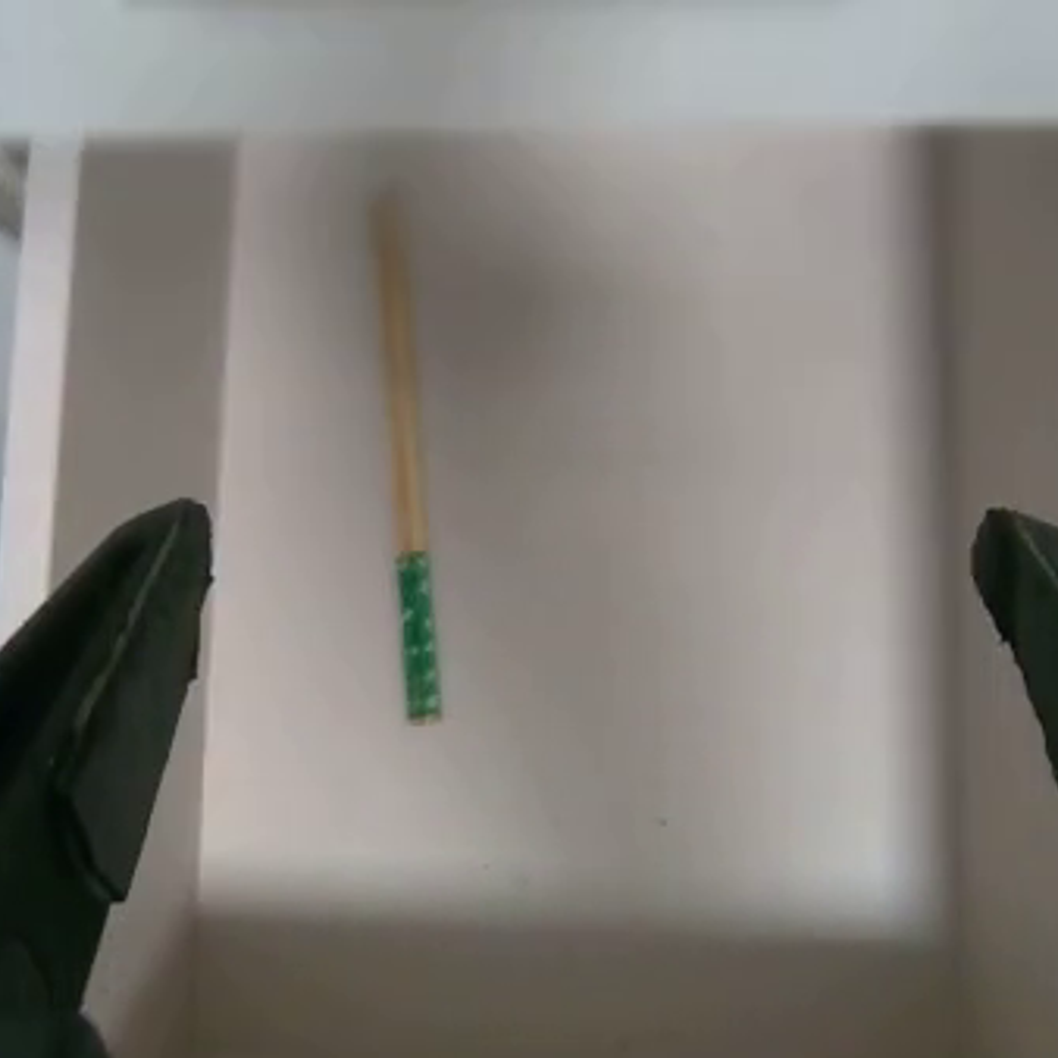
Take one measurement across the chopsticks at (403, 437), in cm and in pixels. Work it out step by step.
Real size ≈ 23.8 cm
Edge pixels: (385, 195), (425, 722)
Size in pixels = √((425 - 385)² + (722 - 195)²) = 529 px
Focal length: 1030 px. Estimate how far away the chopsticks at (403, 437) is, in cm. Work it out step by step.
Distance = focal length × real size / size in pixels = 1030 × 23.8 / 529 = 46.3 cm
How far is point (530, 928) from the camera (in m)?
0.424
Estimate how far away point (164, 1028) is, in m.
0.402
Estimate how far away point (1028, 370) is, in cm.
35.3
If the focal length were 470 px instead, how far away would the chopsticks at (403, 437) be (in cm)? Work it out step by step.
Distance = focal length × real size / size in pixels = 470 × 23.8 / 529 = 21.1 cm
